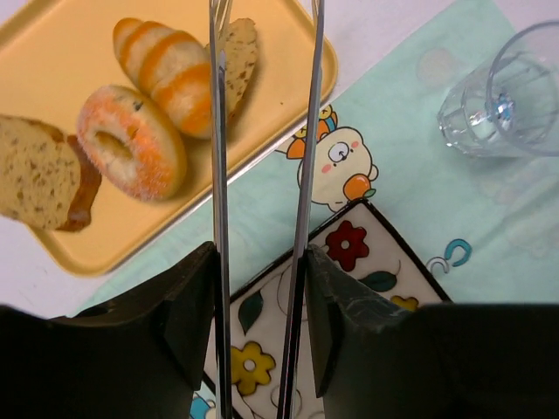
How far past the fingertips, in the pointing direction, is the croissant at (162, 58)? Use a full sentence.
The fingertips would draw even with the croissant at (162, 58) after a forward move of 16.1 centimeters.
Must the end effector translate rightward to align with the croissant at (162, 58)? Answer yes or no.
No
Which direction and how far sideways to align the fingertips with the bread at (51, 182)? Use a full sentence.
The left-right offset of the bread at (51, 182) with respect to the end effector is 18.0 centimeters to the left.
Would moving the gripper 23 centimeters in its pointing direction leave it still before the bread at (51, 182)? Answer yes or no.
No
